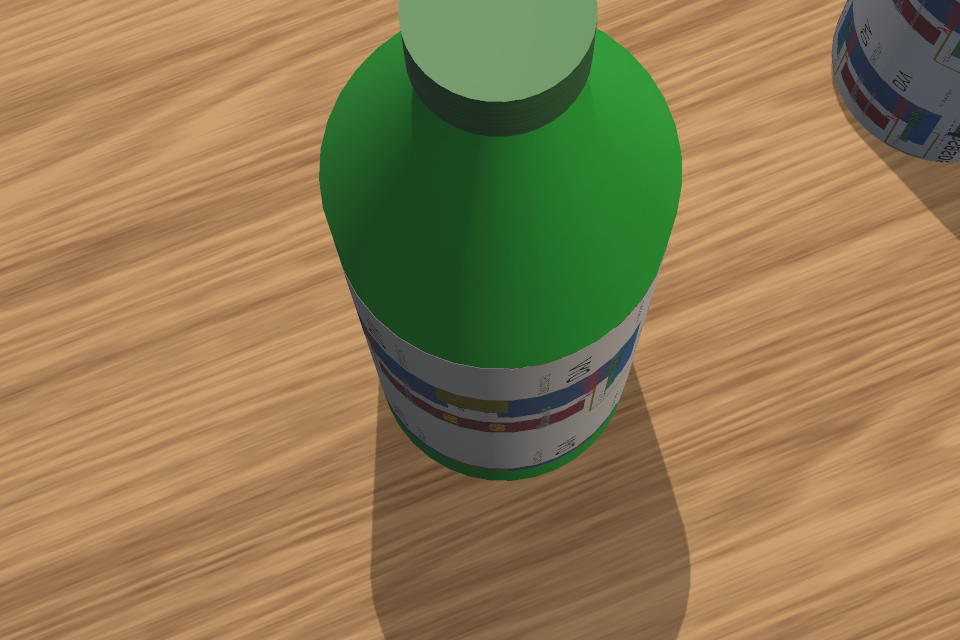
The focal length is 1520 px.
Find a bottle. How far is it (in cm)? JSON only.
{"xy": [501, 225], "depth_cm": 25.8}
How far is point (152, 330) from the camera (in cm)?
42.9
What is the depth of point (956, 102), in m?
0.40
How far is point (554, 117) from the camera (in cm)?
23.7
